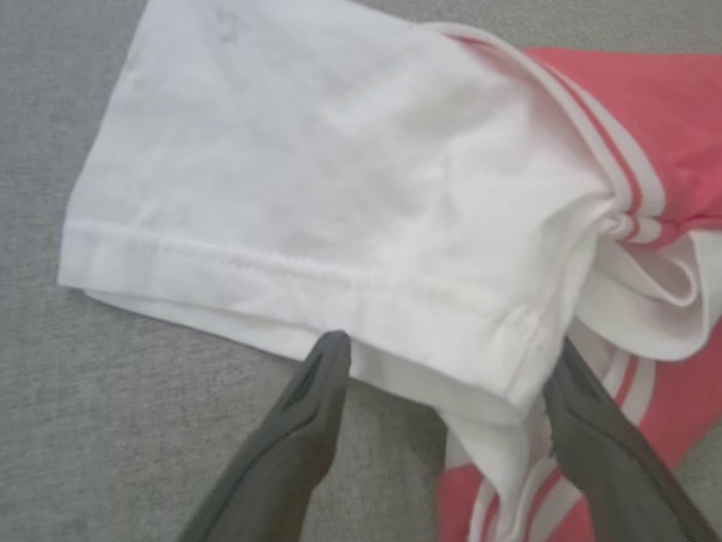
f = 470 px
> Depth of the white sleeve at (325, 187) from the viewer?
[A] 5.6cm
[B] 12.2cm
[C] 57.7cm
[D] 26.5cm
B
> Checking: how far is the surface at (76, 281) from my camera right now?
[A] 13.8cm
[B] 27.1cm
A
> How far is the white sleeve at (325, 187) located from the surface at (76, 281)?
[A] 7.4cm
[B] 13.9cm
A
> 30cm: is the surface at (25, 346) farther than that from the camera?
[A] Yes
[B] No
B
